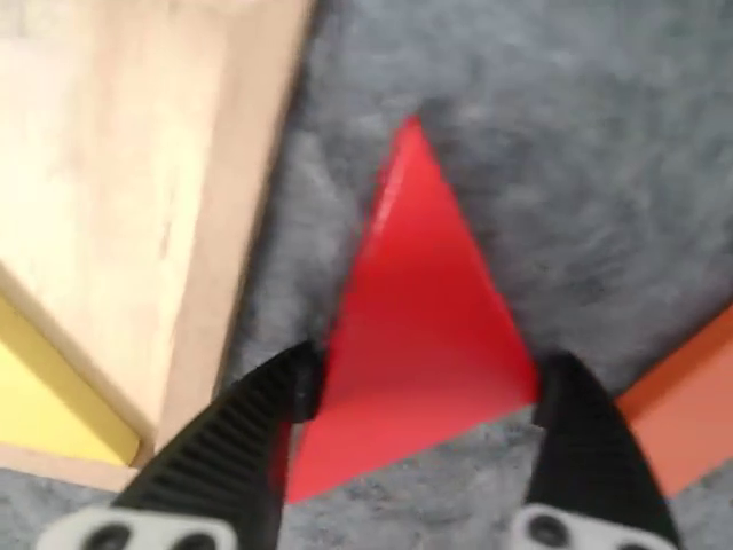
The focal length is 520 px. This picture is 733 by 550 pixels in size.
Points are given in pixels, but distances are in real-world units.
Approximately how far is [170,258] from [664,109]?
0.326 feet

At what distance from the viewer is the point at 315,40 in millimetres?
90

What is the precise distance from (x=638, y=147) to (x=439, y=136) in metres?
0.037

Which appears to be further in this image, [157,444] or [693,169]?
[157,444]

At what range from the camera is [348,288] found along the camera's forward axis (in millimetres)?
109

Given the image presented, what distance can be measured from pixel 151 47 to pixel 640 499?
10.9 centimetres

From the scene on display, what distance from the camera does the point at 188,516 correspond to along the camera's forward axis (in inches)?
3.05

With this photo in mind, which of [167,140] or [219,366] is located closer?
[167,140]

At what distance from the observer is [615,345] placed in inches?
4.60

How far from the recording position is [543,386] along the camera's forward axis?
0.112m

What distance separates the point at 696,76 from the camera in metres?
0.090

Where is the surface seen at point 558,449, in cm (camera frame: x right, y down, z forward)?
(3.4, 3.1, 9.1)

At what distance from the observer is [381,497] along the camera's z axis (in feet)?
0.466

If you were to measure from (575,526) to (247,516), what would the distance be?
0.047m

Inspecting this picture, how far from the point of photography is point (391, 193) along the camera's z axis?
0.094m

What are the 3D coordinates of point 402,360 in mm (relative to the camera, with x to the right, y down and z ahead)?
(9, 20, 111)

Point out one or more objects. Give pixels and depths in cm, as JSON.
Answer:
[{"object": "tray", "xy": [171, 206], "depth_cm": 10.4}, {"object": "red triangle", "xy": [418, 334], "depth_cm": 10.8}]
